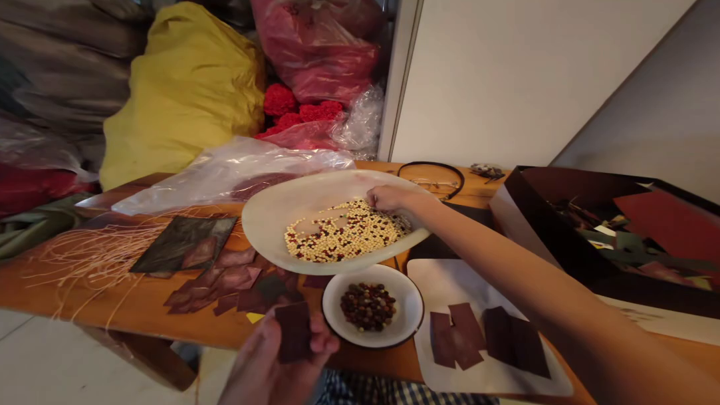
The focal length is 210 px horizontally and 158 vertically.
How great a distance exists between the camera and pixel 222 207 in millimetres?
455

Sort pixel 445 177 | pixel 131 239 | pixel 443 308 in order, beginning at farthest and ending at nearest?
pixel 445 177, pixel 131 239, pixel 443 308

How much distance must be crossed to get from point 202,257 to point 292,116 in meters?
0.705

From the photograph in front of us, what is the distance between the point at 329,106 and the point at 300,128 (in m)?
0.147

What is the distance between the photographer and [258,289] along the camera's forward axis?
0.278 metres

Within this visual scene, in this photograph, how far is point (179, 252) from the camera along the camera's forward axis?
33.4 centimetres

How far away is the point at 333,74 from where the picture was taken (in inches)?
26.91

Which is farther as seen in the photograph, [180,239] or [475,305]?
[180,239]

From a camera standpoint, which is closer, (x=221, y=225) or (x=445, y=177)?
(x=221, y=225)

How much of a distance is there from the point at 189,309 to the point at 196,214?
260 millimetres

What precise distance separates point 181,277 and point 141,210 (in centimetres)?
27.9

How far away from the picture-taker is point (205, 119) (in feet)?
2.244

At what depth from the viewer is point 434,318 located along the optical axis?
25.0 centimetres

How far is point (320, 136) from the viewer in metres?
0.783

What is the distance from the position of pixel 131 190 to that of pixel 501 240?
768 mm

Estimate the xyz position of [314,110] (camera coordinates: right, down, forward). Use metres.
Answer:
(-0.167, -0.441, 0.753)

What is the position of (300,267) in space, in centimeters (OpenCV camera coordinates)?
(-6.7, 9.7, 23.5)

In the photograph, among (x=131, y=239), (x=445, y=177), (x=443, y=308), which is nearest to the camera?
(x=443, y=308)

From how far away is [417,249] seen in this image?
0.389m

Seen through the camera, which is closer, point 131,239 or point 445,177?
point 131,239

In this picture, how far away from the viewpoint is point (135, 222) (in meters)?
0.400

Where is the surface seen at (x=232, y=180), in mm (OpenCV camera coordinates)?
(-341, -79, 542)

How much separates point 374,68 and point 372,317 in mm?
891
